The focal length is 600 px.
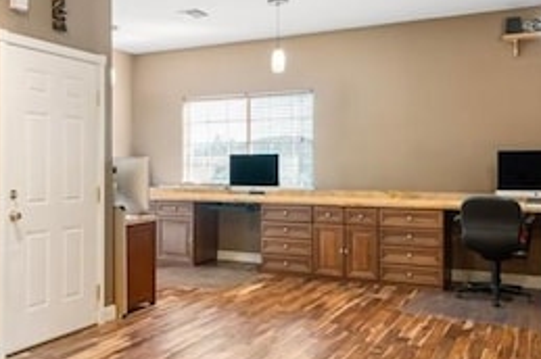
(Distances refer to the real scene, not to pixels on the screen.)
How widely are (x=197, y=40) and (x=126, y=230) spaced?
3.62 metres

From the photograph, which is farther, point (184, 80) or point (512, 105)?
point (184, 80)

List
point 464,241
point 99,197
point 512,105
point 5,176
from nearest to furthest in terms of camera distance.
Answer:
1. point 5,176
2. point 99,197
3. point 464,241
4. point 512,105

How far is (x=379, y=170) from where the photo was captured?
283 inches

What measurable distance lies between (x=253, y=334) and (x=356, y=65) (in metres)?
3.88

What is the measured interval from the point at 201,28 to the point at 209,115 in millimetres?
1433

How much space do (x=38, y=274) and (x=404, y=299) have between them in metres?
3.31

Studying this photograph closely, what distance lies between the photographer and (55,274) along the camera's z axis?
4.20 metres

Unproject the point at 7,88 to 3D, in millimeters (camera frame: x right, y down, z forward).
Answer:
(-1732, -598, 3762)

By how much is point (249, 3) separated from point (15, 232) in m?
3.36

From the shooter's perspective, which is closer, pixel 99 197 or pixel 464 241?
pixel 99 197

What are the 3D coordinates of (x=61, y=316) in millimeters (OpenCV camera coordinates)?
(-1528, 992, 4249)

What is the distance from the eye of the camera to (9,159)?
12.5 ft

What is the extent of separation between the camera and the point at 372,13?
659 cm

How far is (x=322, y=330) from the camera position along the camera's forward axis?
4650 mm

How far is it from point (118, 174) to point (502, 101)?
13.4 ft

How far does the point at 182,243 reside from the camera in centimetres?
750

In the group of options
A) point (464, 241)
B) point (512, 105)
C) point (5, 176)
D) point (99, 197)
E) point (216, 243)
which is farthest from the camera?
point (216, 243)

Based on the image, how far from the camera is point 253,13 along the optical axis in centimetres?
643

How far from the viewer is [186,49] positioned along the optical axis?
815 cm

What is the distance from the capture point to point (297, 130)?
7.61 meters

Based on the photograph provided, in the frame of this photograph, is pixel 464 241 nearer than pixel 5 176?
No

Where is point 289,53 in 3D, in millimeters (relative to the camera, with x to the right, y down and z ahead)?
(200, -1585, 7570)
